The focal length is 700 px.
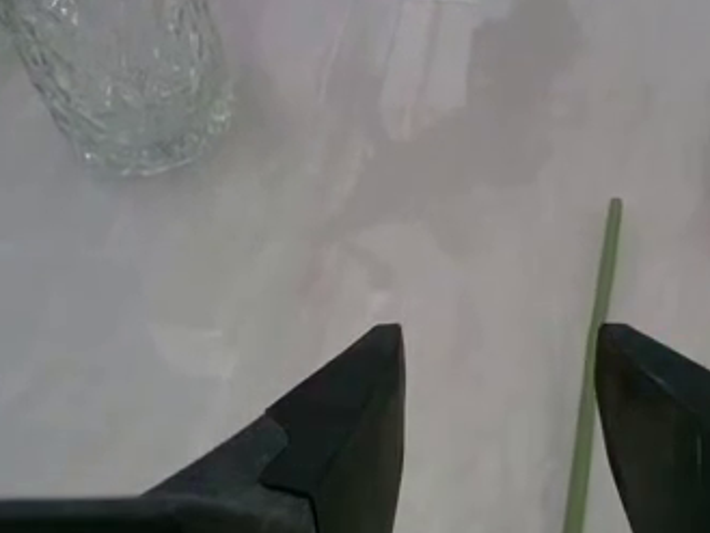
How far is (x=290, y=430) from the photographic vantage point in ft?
0.239

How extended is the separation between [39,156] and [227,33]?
0.310 feet

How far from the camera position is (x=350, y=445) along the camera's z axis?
0.071 metres

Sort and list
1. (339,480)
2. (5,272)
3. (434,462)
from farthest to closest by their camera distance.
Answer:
(5,272), (434,462), (339,480)

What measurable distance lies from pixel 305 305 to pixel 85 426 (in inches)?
2.69

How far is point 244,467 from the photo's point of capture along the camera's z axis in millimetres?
66

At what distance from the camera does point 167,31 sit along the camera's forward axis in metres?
0.223

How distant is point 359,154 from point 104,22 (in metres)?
0.092

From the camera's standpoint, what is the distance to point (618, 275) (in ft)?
0.697

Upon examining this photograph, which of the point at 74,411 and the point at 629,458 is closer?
the point at 629,458

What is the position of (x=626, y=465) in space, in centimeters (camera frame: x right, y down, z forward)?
(3.6, 2.6, 9.0)

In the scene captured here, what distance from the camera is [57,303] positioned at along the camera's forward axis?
0.228 m

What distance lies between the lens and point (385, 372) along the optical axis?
0.290 feet

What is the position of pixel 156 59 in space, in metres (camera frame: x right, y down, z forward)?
(-0.062, -0.066, 0.227)

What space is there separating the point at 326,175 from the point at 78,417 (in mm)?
110

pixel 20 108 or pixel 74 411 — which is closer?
pixel 74 411

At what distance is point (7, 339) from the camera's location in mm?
221

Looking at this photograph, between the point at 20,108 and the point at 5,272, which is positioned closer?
the point at 5,272

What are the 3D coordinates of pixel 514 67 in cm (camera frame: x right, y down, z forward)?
(6.6, -8.2, 27.9)

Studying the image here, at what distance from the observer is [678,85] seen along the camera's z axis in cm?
26.4

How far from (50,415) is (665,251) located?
19.0cm

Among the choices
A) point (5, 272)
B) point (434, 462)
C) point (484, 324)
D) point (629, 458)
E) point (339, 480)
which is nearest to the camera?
point (339, 480)

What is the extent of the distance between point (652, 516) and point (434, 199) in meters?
0.166
